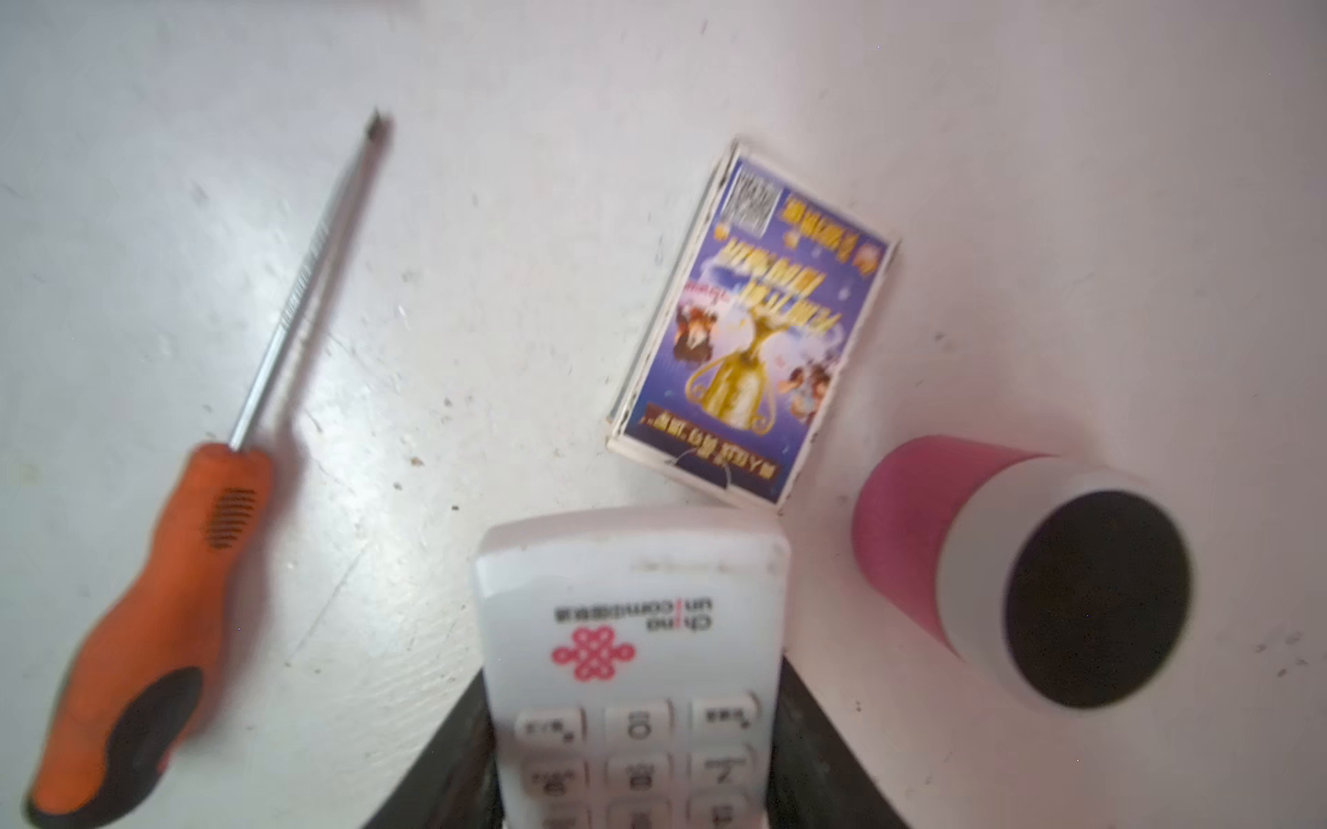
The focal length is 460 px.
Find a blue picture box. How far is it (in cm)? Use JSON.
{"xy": [754, 337], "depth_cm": 13.7}
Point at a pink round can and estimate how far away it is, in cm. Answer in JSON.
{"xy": [1006, 574], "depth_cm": 11.1}
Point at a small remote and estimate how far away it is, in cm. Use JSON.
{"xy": [631, 646], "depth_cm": 7.1}
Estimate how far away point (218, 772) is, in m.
0.15
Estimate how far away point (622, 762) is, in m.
0.08
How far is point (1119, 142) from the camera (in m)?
0.17
